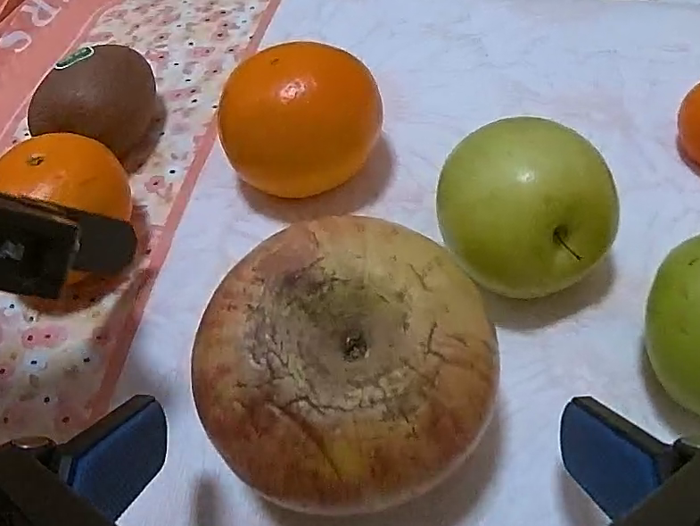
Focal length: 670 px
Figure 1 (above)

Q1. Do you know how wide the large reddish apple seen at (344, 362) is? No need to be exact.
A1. 67 millimeters.

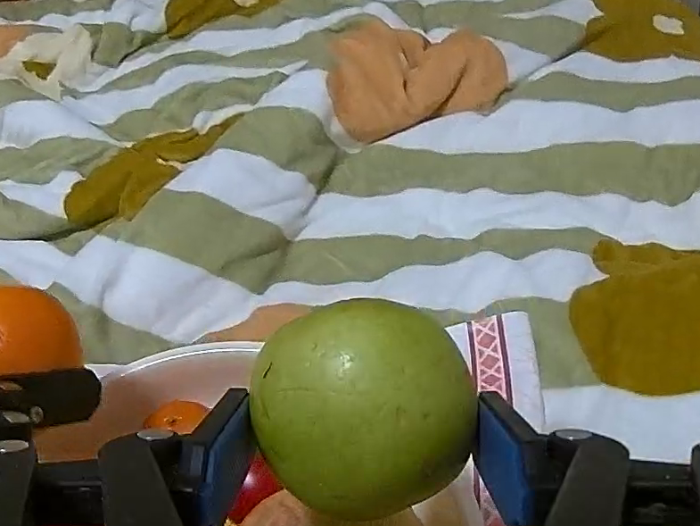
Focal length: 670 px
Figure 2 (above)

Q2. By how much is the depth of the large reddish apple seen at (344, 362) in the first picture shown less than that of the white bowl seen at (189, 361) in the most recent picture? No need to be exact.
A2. 140 millimeters.

